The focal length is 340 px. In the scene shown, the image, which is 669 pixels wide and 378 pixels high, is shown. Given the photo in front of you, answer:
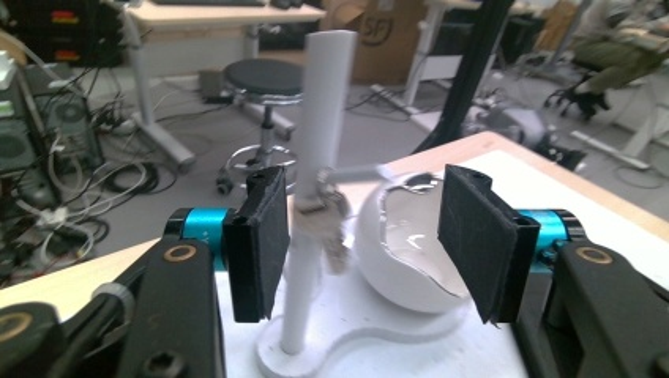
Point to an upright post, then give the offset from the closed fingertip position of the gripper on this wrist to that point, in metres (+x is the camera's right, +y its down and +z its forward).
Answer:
[321,158], offset (-0.017, -0.023, 0.062)

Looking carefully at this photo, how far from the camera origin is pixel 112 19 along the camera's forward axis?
181.2 cm

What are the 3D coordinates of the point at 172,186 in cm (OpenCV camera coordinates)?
(-66.0, -1.0, 139.1)

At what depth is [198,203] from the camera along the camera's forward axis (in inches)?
52.45

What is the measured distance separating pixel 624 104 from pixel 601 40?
2.583ft

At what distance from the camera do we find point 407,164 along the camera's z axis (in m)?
0.593

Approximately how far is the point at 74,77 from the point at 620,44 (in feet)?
10.453

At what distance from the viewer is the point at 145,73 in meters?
1.485

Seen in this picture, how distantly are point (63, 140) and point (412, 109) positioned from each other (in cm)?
197.5

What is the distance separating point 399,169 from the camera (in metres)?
0.578

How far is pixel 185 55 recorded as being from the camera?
187.8cm

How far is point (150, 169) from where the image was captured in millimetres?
1433

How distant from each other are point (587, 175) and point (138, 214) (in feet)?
7.825

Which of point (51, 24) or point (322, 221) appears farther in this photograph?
point (51, 24)

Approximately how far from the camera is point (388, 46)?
2526 millimetres

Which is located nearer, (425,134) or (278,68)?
(278,68)

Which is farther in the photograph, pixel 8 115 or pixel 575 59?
pixel 575 59

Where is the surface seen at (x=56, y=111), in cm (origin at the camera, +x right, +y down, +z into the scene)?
(-99.8, -28.0, 121.6)
